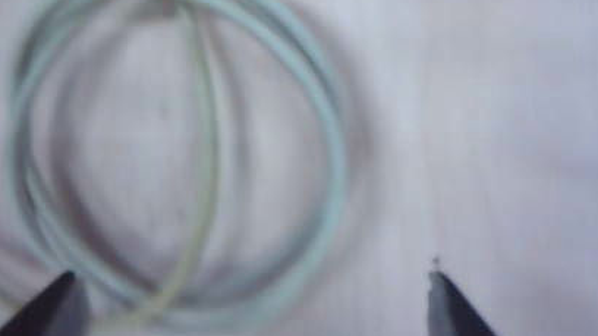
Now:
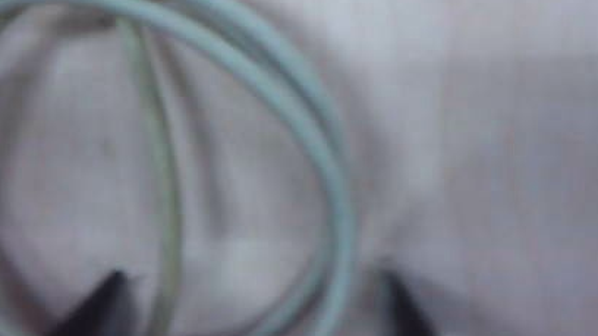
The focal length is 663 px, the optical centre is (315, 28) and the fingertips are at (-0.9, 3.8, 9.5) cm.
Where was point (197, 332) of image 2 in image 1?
[224, 257]
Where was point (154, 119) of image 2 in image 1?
[202, 84]
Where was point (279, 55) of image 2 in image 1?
[298, 34]
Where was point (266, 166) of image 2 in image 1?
[284, 127]
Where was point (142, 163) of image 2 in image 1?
[190, 124]
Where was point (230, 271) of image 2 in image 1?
[252, 210]
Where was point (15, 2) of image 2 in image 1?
out of view
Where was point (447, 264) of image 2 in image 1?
[419, 205]
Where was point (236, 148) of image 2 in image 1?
[263, 114]
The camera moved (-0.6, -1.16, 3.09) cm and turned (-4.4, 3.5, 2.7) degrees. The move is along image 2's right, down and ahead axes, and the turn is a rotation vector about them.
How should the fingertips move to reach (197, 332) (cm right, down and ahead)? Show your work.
Match in image 1: (224, 257)
Lens distortion: small
With the camera's turn undone = (224, 257) rotated by (4.4, -3.5, -2.7) degrees = (195, 208)
Shift in y = 208 − 332 = -124 px
Pixels from centre = 208 − 28 = 180 px
Depth = (focal length × move down − pixels from centre × move ahead) ÷ shift = (663 × (-1.16) − 180 × 3.09) ÷ (-124) = (-769.08 − 556.2) ÷ (-124) = -1325.28 ÷ (-124) = 10.7 cm
Right of the camera = (x − centre x) × depth ÷ focal length = (197 − 315) × 10.7 ÷ 663 = -1.9 cm
Down from the camera = (y − centre y) × depth ÷ focal length = (332 − 28) × 10.7 ÷ 663 = 4.9 cm
Offset = (right, down, depth) − fingertips = (-1.9, 4.9, 10.7) − (-0.9, 3.8, 9.5) = (-1.0, 1.1, 1.2) cm
Between the fingers? maybe
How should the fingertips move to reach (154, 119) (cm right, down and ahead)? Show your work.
Match in image 1: (202, 84)
Lens distortion: small
With the camera's turn undone = (202, 84) rotated by (4.4, -3.5, -2.7) degrees = (162, 40)
Shift in y = 40 − 119 = -79 px
Pixels from centre = 40 − 28 = 12 px
Depth = (focal length × move down − pixels from centre × move ahead) ÷ shift = (663 × (-1.16) − 12 × 3.09) ÷ (-79) = (-769.08 − 37.08) ÷ (-79) = -806.16 ÷ (-79) = 10.2 cm
Right of the camera = (x − centre x) × depth ÷ focal length = (154 − 315) × 10.2 ÷ 663 = -2.5 cm
Down from the camera = (y − centre y) × depth ÷ focal length = (119 − 28) × 10.2 ÷ 663 = 1.4 cm
Offset = (right, down, depth) − fingertips = (-2.5, 1.4, 10.2) − (-0.9, 3.8, 9.5) = (-1.6, -2.4, 0.7) cm
Between the fingers? no
